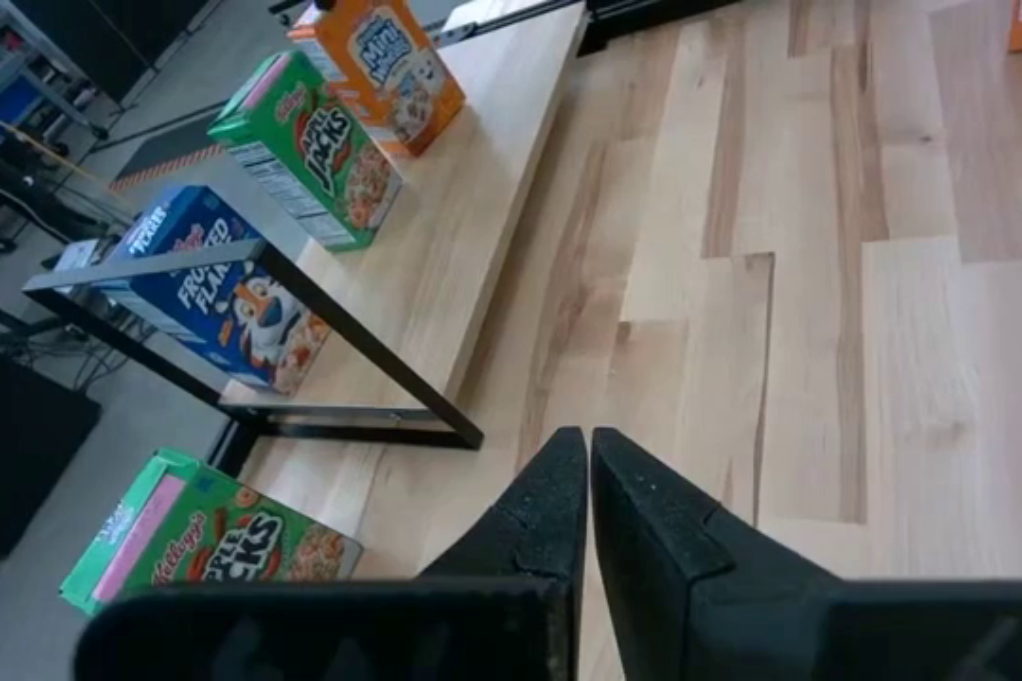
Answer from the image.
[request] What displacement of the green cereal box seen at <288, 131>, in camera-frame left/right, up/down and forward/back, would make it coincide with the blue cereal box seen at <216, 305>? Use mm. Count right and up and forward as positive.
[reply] [-23, -115, -46]
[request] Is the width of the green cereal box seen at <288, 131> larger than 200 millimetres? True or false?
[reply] false
